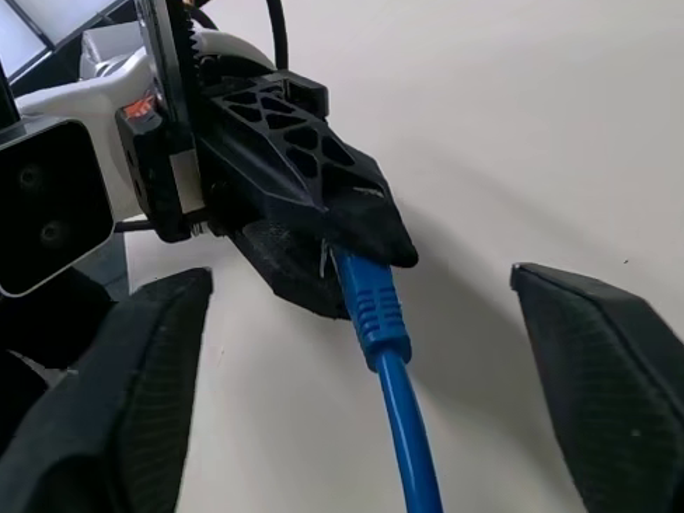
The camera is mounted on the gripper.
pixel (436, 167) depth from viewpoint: 259 millimeters
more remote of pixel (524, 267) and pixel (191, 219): pixel (191, 219)
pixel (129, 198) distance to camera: 177 millimeters
